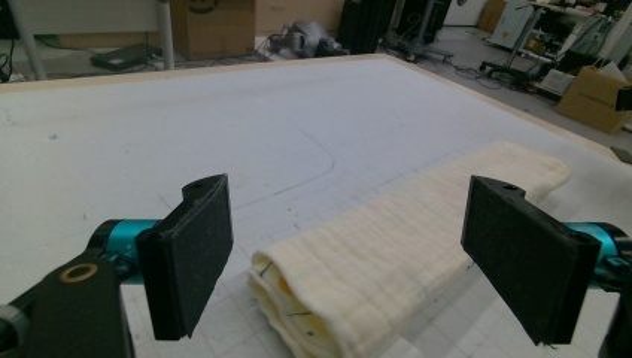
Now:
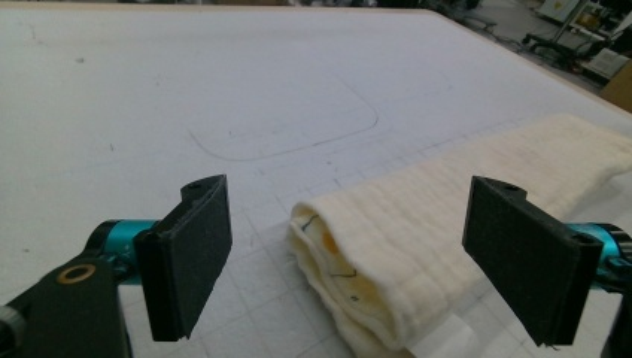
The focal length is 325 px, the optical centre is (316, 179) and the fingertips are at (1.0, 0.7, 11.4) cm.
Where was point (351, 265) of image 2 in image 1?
[302, 304]
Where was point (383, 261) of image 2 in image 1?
[331, 297]
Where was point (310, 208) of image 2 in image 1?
[266, 255]
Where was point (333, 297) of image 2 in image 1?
[291, 335]
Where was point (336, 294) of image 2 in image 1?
[293, 332]
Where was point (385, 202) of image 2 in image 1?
[334, 242]
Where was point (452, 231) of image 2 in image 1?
[395, 262]
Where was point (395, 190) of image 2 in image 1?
[344, 230]
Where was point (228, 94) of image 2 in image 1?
[194, 154]
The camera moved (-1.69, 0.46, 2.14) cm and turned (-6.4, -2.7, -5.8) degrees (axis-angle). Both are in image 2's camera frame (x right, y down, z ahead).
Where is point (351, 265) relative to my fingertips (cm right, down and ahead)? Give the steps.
Match in image 1: (302, 304)
Lens distortion: small
With the camera's turn undone = (302, 304) rotated by (6.4, 2.7, 5.8) degrees = (307, 263)
Disparity in x = 307 − 351 = -44 px
Pixels from centre = 307 − 316 = -9 px
Depth = (focal length × move right − pixels from centre × move ahead) / disparity = (325 × (-1.69) − (-9) × 2.14) / (-44) = (-549.25 − (-19.26)) / (-44) = -529.99 / (-44) = 12.0 cm
Right of the camera = (x − centre x) × depth / focal length = (351 − 316) × 12.0 / 325 = 1.3 cm
Down from the camera = (y − centre y) × depth / focal length = (265 − 179) × 12.0 / 325 = 3.2 cm
From the fingertips = (right, down, depth) − fingertips = (1.3, 3.2, 12.0) − (1.0, 0.7, 11.4) = (0.3, 2.5, 0.6) cm
Between the fingers? no
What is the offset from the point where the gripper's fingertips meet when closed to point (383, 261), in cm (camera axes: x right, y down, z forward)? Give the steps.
Match in image 1: (331, 297)
Lens distortion: small
With the camera's turn undone = (331, 297) rotated by (6.4, 2.7, 5.8) degrees = (336, 259)
Disparity in x = 336 − 383 = -47 px
Pixels from centre = 336 − 316 = 20 px
Depth = (focal length × move right − pixels from centre × move ahead) / disparity = (325 × (-1.69) − 20 × 2.14) / (-47) = (-549.25 − 42.8) / (-47) = -592.05 / (-47) = 12.6 cm
Right of the camera = (x − centre x) × depth / focal length = (383 − 316) × 12.6 / 325 = 2.6 cm
Down from the camera = (y − centre y) × depth / focal length = (261 − 179) × 12.6 / 325 = 3.2 cm
From the fingertips = (right, down, depth) − fingertips = (2.6, 3.2, 12.6) − (1.0, 0.7, 11.4) = (1.6, 2.5, 1.2) cm
Between the fingers? no
